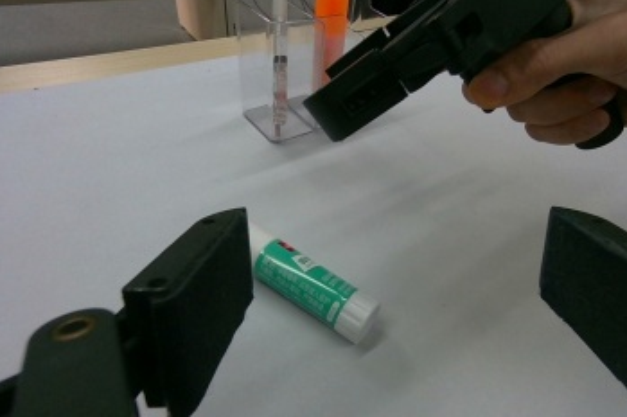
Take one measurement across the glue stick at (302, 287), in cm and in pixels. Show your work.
True size ≈ 2.4 cm
Edge pixels: (293, 302), (318, 264)
Apparent size = sqrt((318 - 293)^2 + (302 - 264)^2) = 45 px
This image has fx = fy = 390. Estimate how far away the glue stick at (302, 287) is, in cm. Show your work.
Distance = focal length * true size / apparent size = 390 * 2.4 / 45 = 20.8 cm
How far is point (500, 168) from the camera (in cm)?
35.4
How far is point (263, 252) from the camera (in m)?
0.22
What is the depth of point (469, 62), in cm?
14.0
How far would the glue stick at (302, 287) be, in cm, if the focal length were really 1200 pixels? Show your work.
Distance = focal length * true size / apparent size = 1200 * 2.4 / 45 = 64.0 cm
